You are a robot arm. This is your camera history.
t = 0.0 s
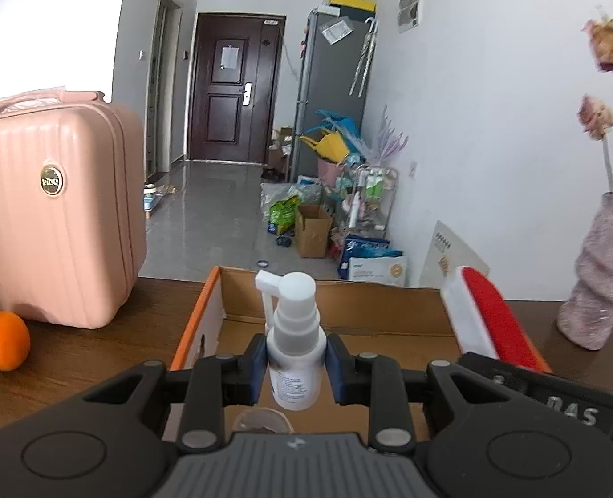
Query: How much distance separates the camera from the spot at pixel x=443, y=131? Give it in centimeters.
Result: Approx. 138 centimeters
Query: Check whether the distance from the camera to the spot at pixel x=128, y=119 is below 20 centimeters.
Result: No
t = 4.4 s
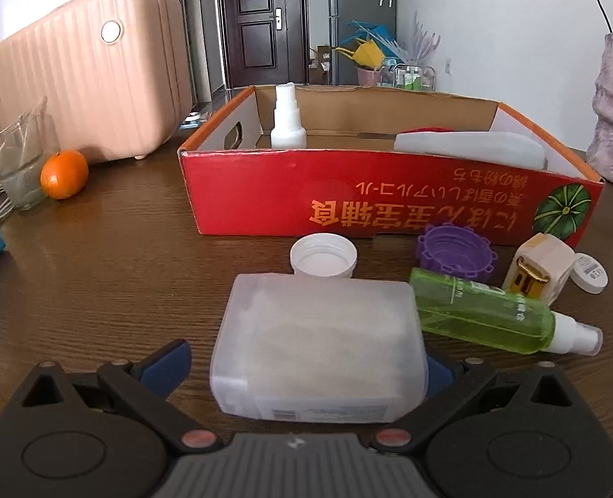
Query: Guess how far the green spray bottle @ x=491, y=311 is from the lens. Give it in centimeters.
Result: Approx. 15 centimeters
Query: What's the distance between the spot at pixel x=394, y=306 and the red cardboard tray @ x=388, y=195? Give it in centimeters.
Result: Approx. 10 centimeters
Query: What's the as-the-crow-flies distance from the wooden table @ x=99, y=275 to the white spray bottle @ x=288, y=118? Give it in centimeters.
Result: Approx. 19 centimeters
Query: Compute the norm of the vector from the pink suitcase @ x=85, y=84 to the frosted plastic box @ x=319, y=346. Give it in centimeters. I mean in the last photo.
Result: Approx. 40 centimeters
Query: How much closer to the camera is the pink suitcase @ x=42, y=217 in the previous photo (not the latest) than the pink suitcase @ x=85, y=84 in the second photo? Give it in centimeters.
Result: 7 centimeters
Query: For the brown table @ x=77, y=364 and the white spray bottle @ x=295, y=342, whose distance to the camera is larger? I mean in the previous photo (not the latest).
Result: The brown table
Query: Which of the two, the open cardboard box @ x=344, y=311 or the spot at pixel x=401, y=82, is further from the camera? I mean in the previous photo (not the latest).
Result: The spot at pixel x=401, y=82
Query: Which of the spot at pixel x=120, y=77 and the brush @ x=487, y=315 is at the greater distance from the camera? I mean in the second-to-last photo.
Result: The spot at pixel x=120, y=77
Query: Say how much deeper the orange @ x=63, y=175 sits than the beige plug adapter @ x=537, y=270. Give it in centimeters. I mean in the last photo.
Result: Approx. 14 centimeters
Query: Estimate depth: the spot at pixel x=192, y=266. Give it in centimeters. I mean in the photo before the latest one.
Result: Approx. 197 centimeters
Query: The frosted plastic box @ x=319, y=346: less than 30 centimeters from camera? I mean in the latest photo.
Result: Yes
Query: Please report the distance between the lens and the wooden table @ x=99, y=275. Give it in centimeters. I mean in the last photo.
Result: Approx. 22 centimeters
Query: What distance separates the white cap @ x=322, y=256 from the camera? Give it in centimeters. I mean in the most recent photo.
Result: Approx. 21 centimeters
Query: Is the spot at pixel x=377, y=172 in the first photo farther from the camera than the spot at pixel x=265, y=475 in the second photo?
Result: Yes
